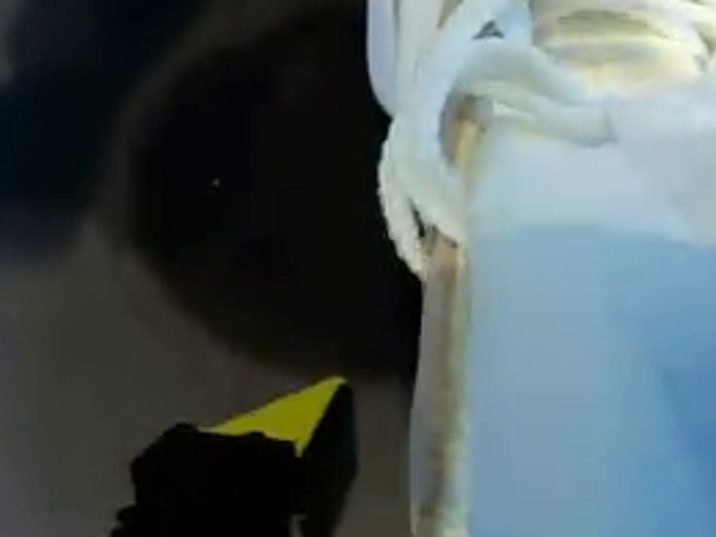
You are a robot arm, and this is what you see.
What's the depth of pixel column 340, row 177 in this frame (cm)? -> Approximately 18 cm
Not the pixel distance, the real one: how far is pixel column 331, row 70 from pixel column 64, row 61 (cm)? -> Approximately 10 cm
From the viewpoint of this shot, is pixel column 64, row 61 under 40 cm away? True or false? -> True
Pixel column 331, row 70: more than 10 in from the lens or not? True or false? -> False
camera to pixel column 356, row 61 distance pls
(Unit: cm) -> Approximately 17 cm
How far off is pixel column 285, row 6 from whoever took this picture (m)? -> Approximately 0.17 m
